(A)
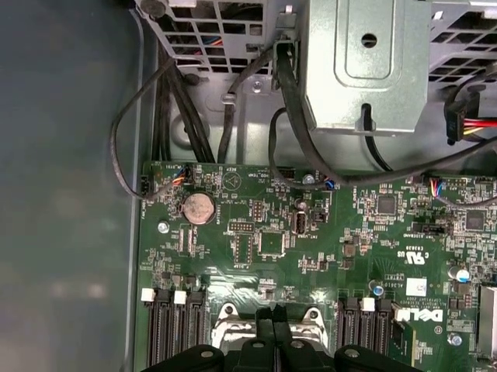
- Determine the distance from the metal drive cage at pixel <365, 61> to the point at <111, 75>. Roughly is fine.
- ~13 cm
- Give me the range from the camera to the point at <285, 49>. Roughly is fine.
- That's 14 cm.
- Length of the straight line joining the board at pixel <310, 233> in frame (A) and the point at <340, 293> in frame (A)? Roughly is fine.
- Somewhere around 4 cm.
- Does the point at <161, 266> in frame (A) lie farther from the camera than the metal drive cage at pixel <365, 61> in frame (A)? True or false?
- True
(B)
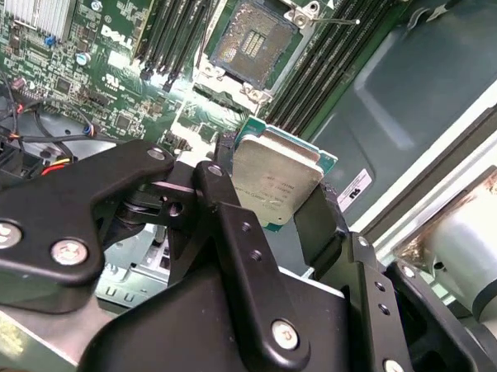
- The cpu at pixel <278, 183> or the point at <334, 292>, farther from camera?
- It's the cpu at pixel <278, 183>.
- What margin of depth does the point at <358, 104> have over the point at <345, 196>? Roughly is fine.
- I'd say 4 cm.
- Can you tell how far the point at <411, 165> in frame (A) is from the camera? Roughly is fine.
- Close to 21 cm.
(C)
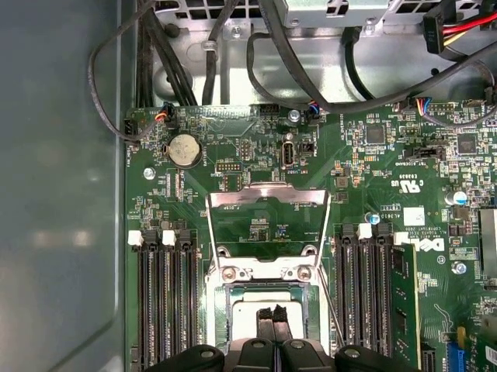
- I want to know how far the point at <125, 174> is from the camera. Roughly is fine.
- The camera is 20 cm from the point at <125, 174>.
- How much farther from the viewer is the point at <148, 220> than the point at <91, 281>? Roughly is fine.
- 3 cm.
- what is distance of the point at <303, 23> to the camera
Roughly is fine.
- Close to 13 cm.
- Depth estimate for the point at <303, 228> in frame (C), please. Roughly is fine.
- Estimated at 20 cm.
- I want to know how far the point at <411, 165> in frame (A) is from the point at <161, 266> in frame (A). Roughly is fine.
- Roughly 19 cm.
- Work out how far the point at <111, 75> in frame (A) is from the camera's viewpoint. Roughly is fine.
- Maybe 16 cm.
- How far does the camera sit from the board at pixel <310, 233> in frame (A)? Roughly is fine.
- It's about 20 cm away.
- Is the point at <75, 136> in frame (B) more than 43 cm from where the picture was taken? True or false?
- False
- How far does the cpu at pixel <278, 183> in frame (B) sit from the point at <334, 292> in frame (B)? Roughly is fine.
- 7 cm or so.
